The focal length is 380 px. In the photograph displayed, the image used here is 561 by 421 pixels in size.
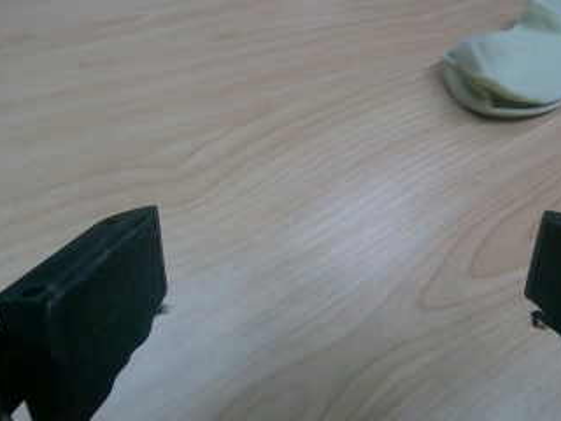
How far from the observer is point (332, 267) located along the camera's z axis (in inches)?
5.99

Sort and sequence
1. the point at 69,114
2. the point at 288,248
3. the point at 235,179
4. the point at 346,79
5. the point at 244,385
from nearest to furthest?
the point at 244,385, the point at 288,248, the point at 235,179, the point at 69,114, the point at 346,79

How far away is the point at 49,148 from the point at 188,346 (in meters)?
0.130

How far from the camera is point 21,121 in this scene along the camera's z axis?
210 mm

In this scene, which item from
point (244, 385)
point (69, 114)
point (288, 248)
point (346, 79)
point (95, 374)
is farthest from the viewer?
point (346, 79)

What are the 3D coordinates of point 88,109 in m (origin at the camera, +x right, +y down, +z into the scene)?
(-0.105, -0.056, 0.217)

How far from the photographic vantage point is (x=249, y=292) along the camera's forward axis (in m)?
0.146

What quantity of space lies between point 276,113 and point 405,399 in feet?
0.517

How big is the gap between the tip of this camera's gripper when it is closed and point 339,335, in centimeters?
4.3

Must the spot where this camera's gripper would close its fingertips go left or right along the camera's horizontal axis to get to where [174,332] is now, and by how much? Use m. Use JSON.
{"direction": "left", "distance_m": 0.055}

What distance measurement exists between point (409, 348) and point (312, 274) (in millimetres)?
44

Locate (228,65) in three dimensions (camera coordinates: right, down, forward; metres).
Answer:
(-0.033, -0.094, 0.249)

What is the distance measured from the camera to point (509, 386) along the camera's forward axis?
122 millimetres

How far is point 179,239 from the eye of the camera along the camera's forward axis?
16.1 cm

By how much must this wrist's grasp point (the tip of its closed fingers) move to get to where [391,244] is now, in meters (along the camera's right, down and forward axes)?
(0.029, 0.007, 0.047)

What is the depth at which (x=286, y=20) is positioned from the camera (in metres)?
0.293

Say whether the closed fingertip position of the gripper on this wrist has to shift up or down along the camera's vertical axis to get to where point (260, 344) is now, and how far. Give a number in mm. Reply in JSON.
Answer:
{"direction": "down", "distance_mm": 39}

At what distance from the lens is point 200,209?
6.76 inches

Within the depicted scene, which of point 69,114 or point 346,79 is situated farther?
point 346,79

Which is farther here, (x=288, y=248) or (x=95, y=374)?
(x=288, y=248)

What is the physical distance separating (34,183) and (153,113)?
0.224 feet

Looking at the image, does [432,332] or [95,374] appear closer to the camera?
[95,374]

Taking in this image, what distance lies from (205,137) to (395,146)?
0.100 meters

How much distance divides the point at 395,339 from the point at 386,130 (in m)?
0.119

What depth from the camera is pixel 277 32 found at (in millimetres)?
280

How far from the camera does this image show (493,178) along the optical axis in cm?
18.5

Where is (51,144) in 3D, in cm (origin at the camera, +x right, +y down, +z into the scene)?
(-11.4, -3.3, 19.9)
